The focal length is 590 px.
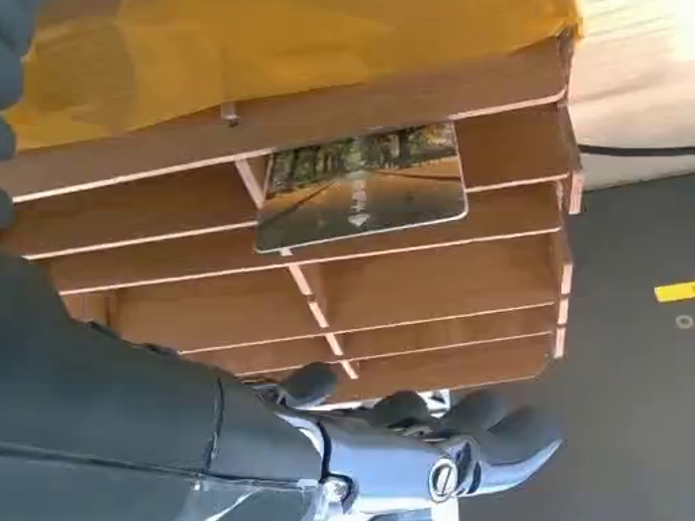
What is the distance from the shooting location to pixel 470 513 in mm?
322

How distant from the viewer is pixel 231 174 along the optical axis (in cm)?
20.5

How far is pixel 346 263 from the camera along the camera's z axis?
10.50 inches

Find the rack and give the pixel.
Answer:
(281, 132)

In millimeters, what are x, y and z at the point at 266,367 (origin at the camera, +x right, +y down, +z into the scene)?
(-38, 51, 286)

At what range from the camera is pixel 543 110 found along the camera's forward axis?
18.5cm

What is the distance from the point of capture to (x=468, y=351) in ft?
0.93

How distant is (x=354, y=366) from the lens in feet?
0.95

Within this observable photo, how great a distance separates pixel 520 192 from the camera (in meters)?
0.21

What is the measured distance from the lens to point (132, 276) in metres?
0.23
